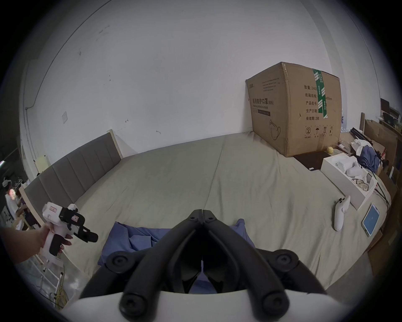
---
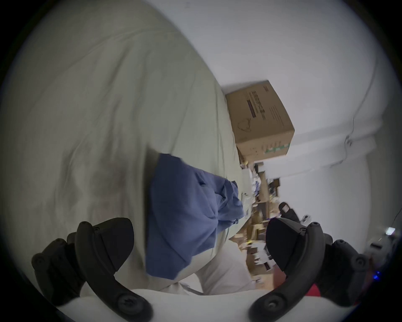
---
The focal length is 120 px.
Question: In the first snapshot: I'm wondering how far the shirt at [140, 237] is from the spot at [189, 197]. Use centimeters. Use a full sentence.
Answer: A string stretched from the spot at [189, 197] to the shirt at [140, 237] would measure 23.2 cm.

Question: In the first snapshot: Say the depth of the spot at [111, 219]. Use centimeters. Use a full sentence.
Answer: The camera is separated from the spot at [111, 219] by 37.9 cm.

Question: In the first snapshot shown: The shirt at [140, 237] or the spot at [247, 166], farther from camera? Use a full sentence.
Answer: Ranking the shirt at [140, 237] and the spot at [247, 166] by depth, the farther comes out as the spot at [247, 166].

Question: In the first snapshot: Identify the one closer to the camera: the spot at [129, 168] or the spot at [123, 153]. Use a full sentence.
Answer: Measured from the camera, the closer of the spot at [129, 168] and the spot at [123, 153] is the spot at [129, 168].

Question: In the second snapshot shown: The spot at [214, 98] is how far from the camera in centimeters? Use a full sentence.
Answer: The distance from the camera to the spot at [214, 98] is 63.6 cm.

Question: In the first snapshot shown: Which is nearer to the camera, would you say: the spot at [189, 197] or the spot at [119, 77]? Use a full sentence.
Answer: Of the two, the spot at [189, 197] and the spot at [119, 77], the one nearest the camera is the spot at [189, 197].

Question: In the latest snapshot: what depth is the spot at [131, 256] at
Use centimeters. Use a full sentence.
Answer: The estimated depth of the spot at [131, 256] from the camera is 10.3 cm.

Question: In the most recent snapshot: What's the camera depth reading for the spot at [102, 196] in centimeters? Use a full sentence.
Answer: Relative to the camera, the spot at [102, 196] sits at a depth of 10.0 cm.

